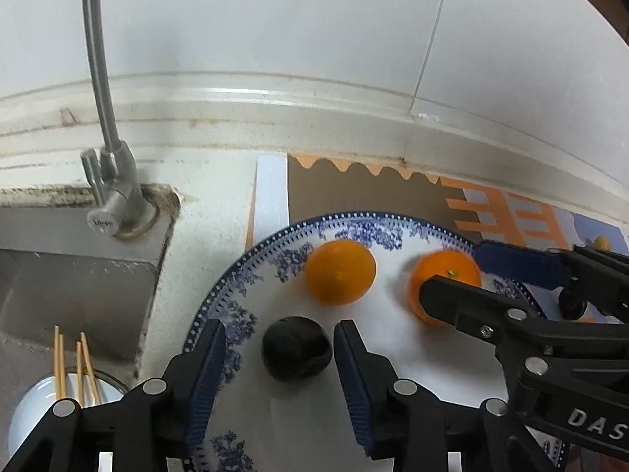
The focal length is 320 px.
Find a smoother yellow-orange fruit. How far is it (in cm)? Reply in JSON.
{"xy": [340, 271], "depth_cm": 14.2}
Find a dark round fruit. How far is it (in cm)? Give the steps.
Pixel: (296, 355)
Endpoints: (263, 361), (327, 335)
Size in pixels = √((327 - 263)² + (361 - 335)²) = 69 px
Physical size ≈ 2.6 cm
Distance from the camera = focal length · physical size / size in pixels = 320 · 2.6 / 69 = 12.1 cm
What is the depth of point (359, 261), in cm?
14.7
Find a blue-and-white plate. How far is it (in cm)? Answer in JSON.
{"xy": [242, 310], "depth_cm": 14.2}
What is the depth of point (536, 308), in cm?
15.1
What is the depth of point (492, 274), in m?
0.169
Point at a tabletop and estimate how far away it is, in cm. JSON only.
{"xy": [211, 186], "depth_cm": 21.6}
